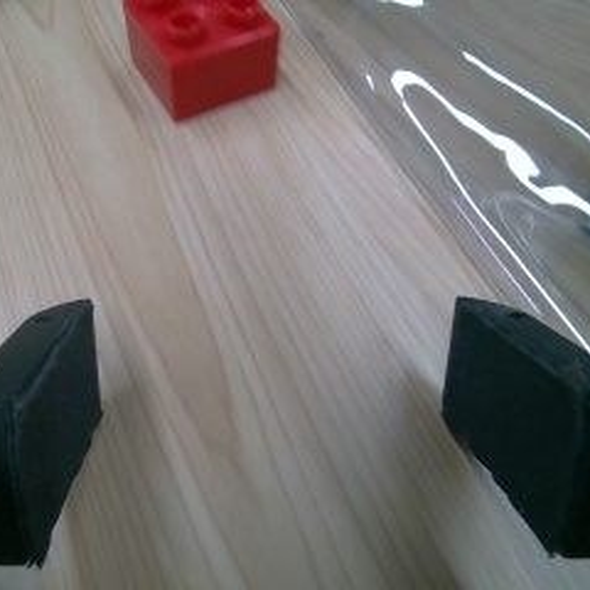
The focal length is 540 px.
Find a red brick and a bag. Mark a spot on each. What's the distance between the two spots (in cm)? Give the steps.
Red brick: at (200, 50), depth ≈ 13.0 cm
Bag: at (569, 148), depth ≈ 13.8 cm
Gap across the image ≈ 9.8 cm
Depth gap = 13.8 - 13.0 = 0.8 cm
Straight-line distance = √(gap across the image² + depth gap²) = √(9.8² + 0.8²) = 9.8 cm
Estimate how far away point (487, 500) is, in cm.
9.6
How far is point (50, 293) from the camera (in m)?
0.12
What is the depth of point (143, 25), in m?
0.13
